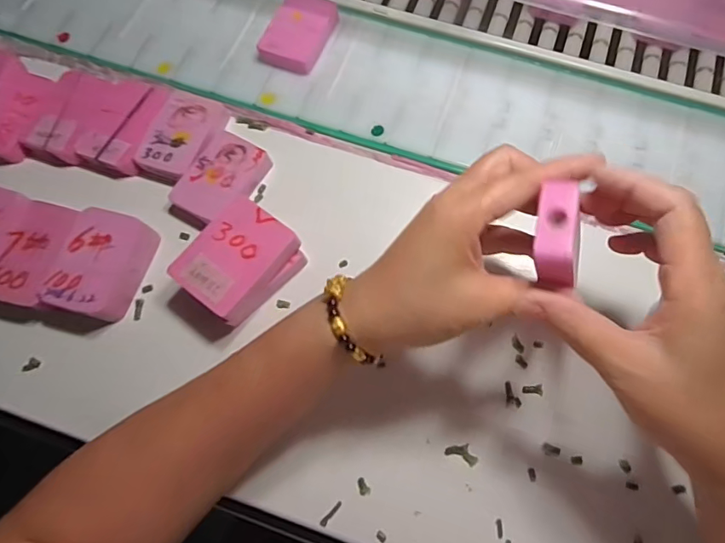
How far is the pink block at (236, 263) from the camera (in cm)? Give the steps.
Opposite edges: (197, 301), (278, 220)
True size ≈ 7.8 cm
Size in the image = √((278 − 197)² + (301 − 220)²) = 115 px
Focal length ≈ 490 px
Depth = focal length × true size / size in the image = 490 × 7.8 / 115 = 33.2 cm
